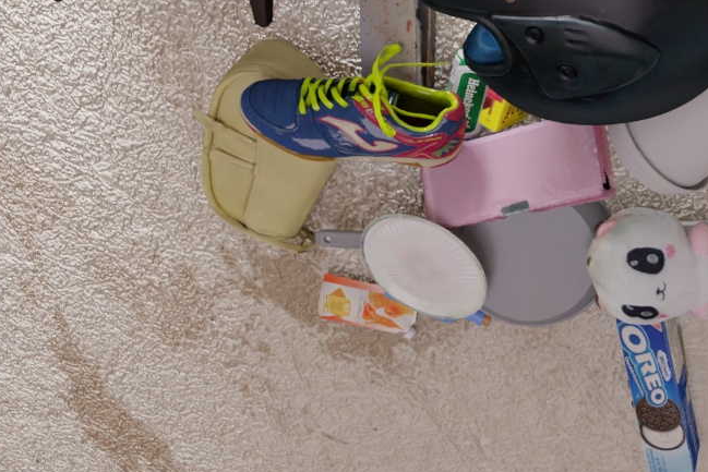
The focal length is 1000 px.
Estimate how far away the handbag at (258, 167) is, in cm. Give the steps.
Edge pixels: (274, 37), (287, 249)
Actual span ≈ 24.8 cm
Span in pixels = sqrt((287 - 274)^2 + (249 - 37)^2) = 212 px
Depth = focal length * actual span / span in pixels = 1000 * 24.8 / 212 = 117.0 cm
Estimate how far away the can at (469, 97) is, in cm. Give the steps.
Edge pixels: (452, 60), (481, 132)
Actual span ≈ 8.5 cm
Span in pixels = sqrt((481 - 452)^2 + (132 - 60)^2) = 78 px
Depth = focal length * actual span / span in pixels = 1000 * 8.5 / 78 = 109.0 cm
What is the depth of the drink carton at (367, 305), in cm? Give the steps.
Edge pixels: (319, 295), (416, 315)
Actual span ≈ 12.4 cm
Span in pixels = sqrt((416 - 319)^2 + (315 - 295)^2) = 99 px
Depth = focal length * actual span / span in pixels = 1000 * 12.4 / 99 = 125.3 cm
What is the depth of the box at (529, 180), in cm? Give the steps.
Edge pixels: (423, 190), (611, 155)
Actual span ≈ 20.0 cm
Span in pixels = sqrt((611 - 423)^2 + (190 - 155)^2) = 191 px
Depth = focal length * actual span / span in pixels = 1000 * 20.0 / 191 = 104.7 cm
